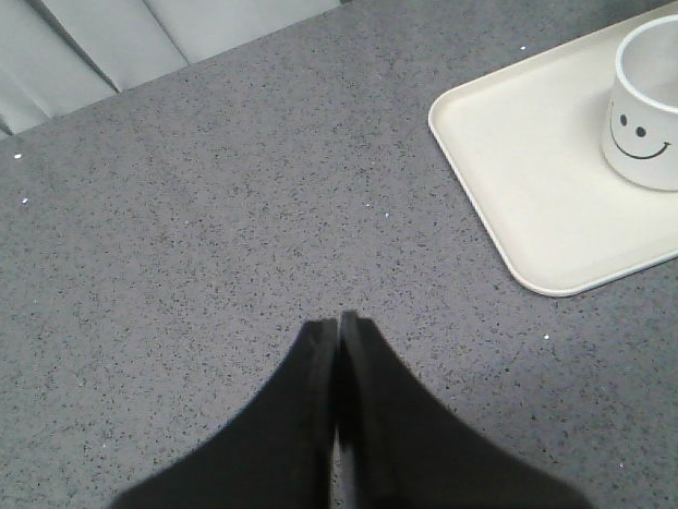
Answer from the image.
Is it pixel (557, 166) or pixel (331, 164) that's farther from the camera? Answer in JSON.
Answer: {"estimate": "pixel (331, 164)"}
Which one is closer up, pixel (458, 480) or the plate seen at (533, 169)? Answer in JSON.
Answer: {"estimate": "pixel (458, 480)"}
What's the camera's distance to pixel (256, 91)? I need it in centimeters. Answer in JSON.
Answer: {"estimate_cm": 56.9}
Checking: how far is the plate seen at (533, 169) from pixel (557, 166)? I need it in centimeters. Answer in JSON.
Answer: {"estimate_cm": 1.8}
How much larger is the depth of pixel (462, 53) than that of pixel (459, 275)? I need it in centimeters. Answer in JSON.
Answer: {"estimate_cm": 11.5}
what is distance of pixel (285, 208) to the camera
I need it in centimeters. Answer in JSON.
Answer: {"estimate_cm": 47.9}
